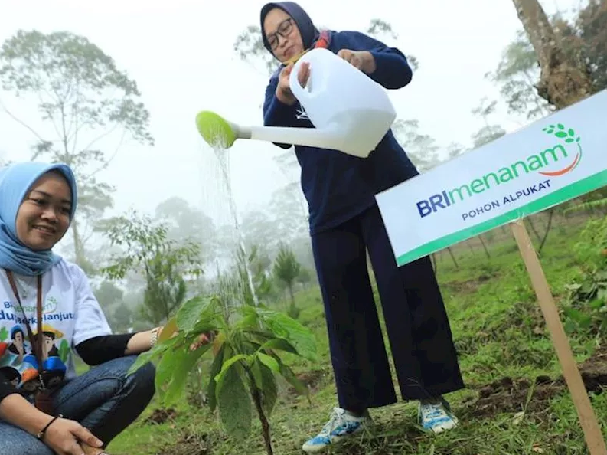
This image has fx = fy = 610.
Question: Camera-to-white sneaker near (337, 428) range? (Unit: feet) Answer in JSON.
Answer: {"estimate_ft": 6.0}

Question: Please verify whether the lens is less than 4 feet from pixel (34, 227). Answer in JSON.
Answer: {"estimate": false}

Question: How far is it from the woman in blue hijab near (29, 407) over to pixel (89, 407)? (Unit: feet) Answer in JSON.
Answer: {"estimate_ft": 0.9}

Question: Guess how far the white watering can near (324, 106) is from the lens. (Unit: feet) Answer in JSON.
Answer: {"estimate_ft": 5.6}

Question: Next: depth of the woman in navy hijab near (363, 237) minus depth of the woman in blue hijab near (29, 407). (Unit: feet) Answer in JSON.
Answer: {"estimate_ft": 1.2}

